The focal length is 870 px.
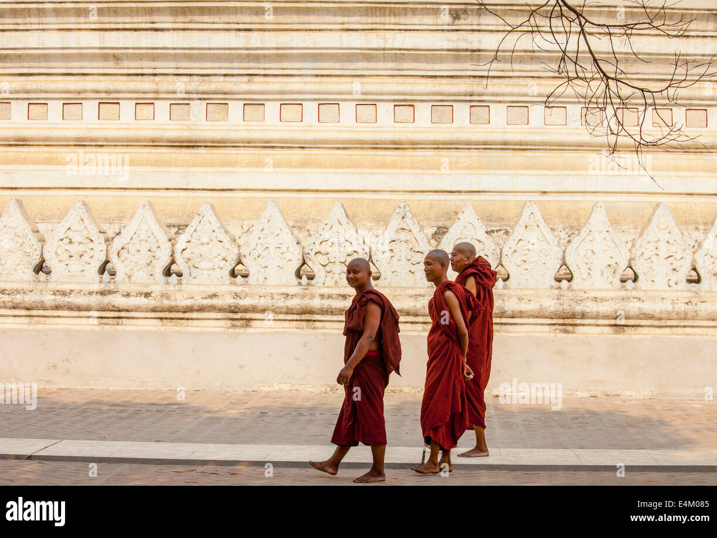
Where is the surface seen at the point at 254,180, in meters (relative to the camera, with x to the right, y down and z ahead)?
(-1.39, -1.17, 11.54)

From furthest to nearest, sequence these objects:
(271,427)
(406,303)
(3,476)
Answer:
(406,303) > (271,427) > (3,476)

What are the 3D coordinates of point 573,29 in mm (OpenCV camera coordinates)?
(2898, -3231, 11690)

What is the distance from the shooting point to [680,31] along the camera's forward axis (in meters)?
11.3

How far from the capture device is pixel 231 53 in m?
11.7

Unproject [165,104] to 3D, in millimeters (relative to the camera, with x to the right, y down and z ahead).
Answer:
(-2619, -2229, 11747)

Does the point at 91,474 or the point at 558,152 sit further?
the point at 558,152

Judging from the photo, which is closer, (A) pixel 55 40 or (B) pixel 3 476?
(B) pixel 3 476

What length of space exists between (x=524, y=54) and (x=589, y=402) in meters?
4.77

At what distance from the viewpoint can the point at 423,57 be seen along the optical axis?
38.2 ft

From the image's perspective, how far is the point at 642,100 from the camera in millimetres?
11598

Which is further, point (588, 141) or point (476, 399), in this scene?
point (588, 141)

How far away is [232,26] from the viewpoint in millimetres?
11670

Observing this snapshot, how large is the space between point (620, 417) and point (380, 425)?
11.5 feet

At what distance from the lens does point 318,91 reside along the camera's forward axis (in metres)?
11.6

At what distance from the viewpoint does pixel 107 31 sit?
463 inches

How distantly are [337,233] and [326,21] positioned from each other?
3.20 metres

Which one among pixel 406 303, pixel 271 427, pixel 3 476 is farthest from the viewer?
pixel 406 303

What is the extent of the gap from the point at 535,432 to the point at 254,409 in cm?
284

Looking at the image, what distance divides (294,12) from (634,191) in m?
5.12

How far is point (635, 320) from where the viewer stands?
10081 mm

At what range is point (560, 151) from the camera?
11542 millimetres

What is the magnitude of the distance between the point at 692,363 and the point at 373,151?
4797 mm
